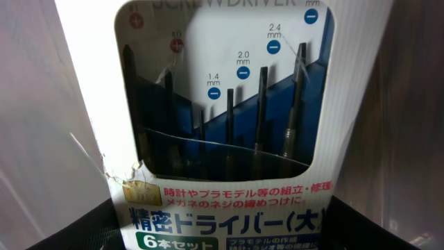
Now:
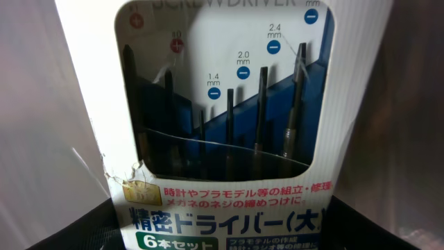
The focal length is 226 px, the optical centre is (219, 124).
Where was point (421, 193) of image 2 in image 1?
[410, 188]
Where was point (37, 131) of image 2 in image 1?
[37, 120]
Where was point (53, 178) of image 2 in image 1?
[53, 167]
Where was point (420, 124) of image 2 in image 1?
[412, 122]
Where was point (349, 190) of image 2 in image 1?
[342, 184]
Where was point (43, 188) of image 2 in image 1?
[42, 177]
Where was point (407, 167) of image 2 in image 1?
[398, 163]
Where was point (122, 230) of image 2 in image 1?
on the gripper
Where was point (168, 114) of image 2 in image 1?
moved
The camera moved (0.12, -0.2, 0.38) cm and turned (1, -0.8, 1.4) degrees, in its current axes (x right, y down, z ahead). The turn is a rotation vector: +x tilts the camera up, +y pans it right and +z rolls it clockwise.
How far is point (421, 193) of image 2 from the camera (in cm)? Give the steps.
In image 1: (410, 188)
Lens distortion: small
Corrected for the turn = (410, 188) rotated by (-1, 0.8, -1.4) degrees = (418, 188)
Shift in y = 188 − 193 = -5 px, too small to triangulate
Depth by eye ≈ 14.7 cm
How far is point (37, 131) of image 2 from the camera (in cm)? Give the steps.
In image 1: (37, 120)
Lens distortion: small
Corrected for the turn = (37, 120) rotated by (-1, 0.8, -1.4) degrees = (42, 128)
Shift in x = 42 − 37 = 5 px, too small to triangulate
Depth by eye ≈ 17.7 cm
